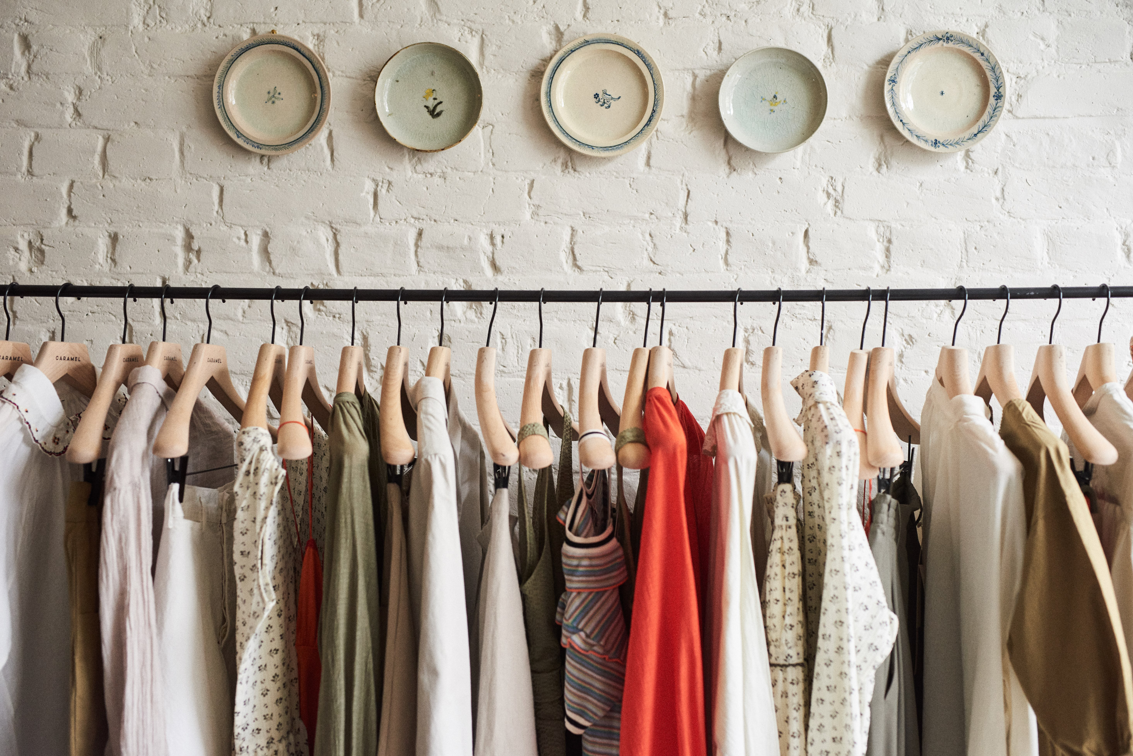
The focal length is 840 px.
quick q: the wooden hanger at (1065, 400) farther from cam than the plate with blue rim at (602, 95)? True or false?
false
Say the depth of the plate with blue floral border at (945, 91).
149.6 centimetres
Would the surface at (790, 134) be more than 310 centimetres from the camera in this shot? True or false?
false
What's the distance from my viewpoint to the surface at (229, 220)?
156.3 centimetres
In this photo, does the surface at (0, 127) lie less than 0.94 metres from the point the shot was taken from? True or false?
false
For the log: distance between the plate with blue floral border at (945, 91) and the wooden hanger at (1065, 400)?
70.4 centimetres
